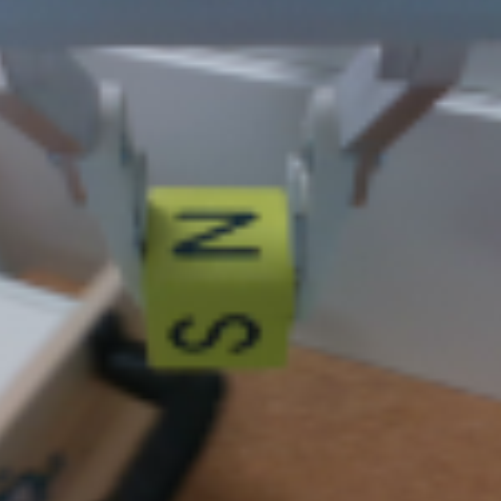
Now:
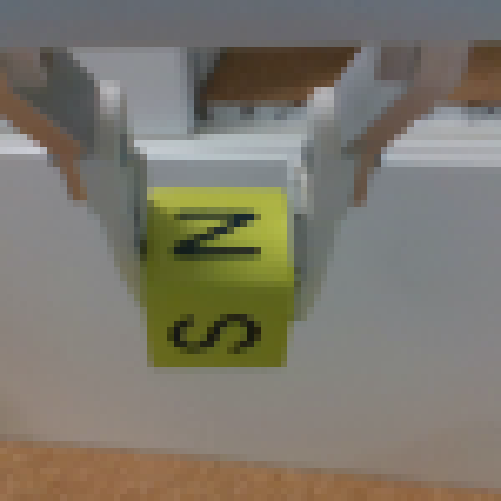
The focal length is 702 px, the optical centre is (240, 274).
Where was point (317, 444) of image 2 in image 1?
out of view
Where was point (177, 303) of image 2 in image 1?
moved
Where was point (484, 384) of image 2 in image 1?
out of view
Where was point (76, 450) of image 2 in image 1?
[409, 383]
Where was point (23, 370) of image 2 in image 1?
[387, 306]
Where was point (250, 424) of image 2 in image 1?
out of view
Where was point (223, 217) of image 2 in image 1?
moved
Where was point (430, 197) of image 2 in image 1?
out of view
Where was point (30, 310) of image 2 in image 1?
[422, 257]
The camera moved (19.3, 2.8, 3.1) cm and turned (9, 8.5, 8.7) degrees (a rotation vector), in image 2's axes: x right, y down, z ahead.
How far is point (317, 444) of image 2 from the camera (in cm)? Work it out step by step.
Same point in image 1: out of view, so can't triangulate
Depth ≈ 48.7 cm
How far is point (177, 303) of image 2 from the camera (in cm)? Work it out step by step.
Same point in image 1: it moved, so can't triangulate
Depth ≈ 17.3 cm
